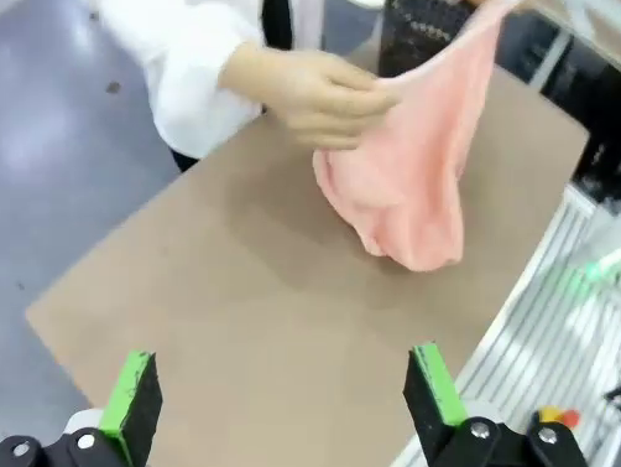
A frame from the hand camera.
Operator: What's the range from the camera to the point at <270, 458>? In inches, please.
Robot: 23.4 inches
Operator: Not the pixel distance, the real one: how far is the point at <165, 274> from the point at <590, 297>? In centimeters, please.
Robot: 94.1 centimeters
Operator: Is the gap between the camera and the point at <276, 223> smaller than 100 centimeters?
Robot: yes
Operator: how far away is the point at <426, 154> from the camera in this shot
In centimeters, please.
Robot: 64.2 centimeters
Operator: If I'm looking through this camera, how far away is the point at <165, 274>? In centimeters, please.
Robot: 71.4 centimeters
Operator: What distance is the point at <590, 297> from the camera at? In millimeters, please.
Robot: 924 millimeters
